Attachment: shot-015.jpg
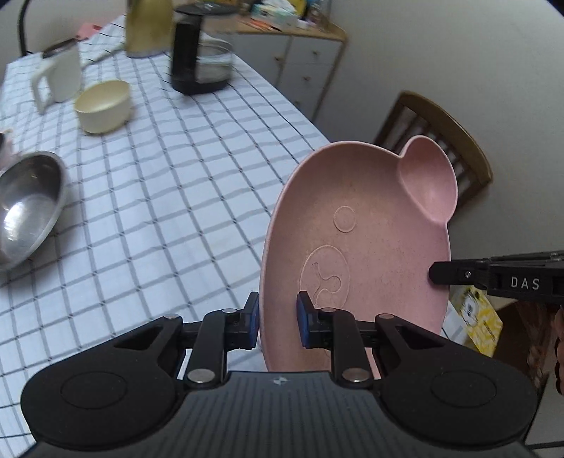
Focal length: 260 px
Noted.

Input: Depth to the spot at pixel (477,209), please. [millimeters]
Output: 753 millimetres
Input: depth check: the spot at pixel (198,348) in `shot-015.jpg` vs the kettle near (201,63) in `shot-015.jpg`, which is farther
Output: The kettle near (201,63) in `shot-015.jpg`
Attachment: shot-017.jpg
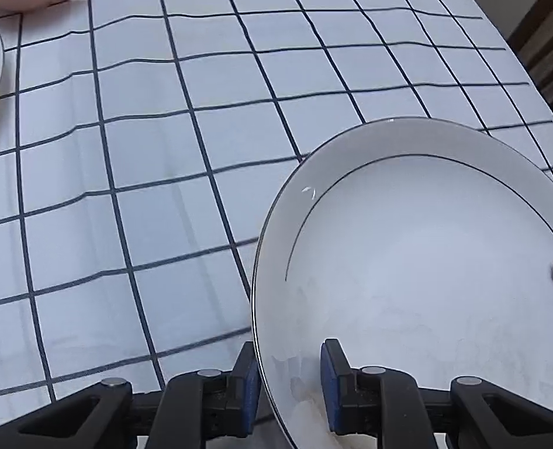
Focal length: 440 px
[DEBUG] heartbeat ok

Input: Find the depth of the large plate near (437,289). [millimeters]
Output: 184 millimetres
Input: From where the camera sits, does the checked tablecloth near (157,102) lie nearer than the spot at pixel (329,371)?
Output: No
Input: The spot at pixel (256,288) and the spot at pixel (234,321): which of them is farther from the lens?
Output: The spot at pixel (234,321)
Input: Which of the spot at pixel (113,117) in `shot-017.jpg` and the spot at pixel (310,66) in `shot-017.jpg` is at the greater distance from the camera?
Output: The spot at pixel (310,66) in `shot-017.jpg`
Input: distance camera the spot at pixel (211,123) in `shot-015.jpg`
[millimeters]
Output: 412 millimetres
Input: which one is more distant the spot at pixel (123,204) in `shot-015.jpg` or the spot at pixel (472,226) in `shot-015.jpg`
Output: The spot at pixel (472,226) in `shot-015.jpg`
